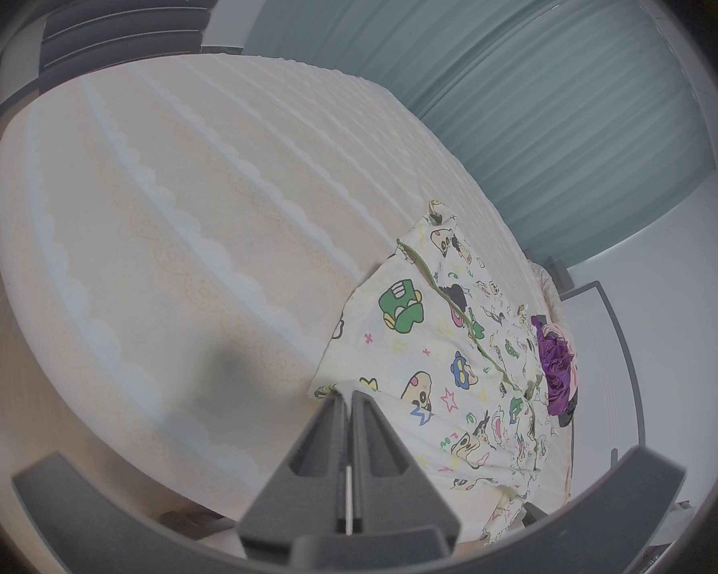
By my estimate, the point at (x=449, y=222) is 0.300 m from the camera.
The camera's distance to the point at (x=264, y=252) is greater than its distance to the point at (x=162, y=370) by 0.062 m.
Along the camera's viewing axis, the point at (x=424, y=454) is 0.117 m out.
